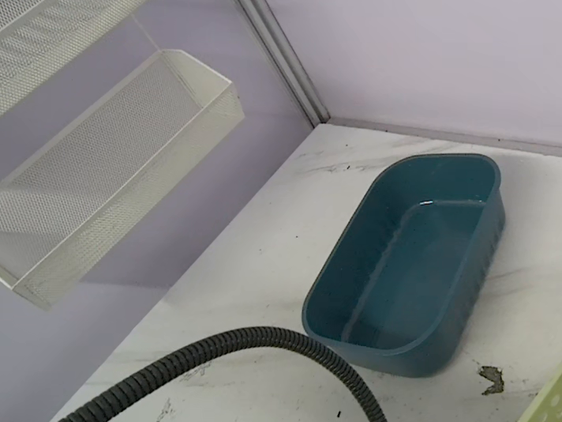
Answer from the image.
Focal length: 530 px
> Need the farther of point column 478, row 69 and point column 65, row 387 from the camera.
point column 65, row 387
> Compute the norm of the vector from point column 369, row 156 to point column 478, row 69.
21.6 cm
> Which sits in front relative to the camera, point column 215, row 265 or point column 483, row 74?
point column 483, row 74
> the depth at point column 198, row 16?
85.6 cm
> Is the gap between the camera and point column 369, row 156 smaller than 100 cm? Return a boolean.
true
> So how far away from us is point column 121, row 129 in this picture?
79.8 cm
